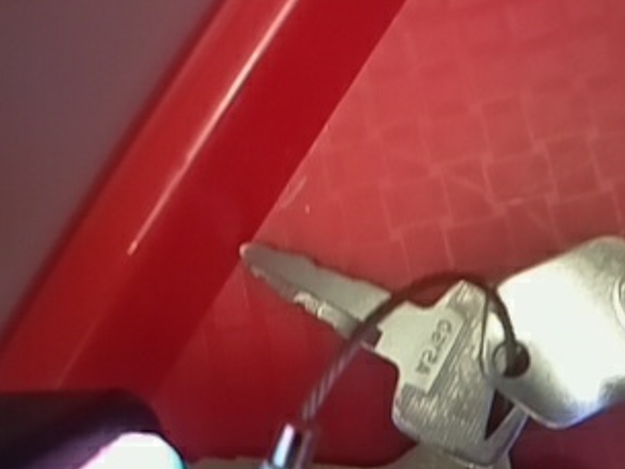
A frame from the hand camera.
| range to the spot at column 595, row 457 | 96mm |
| the spot at column 595, row 328 z distance from camera | 95mm |
| the spot at column 87, row 191 depth estimate | 109mm |
| the spot at column 501, row 422 range from camera | 98mm |
| camera-to-spot at column 398, row 175 distance | 108mm |
| the spot at column 181, row 181 distance from viewpoint | 107mm |
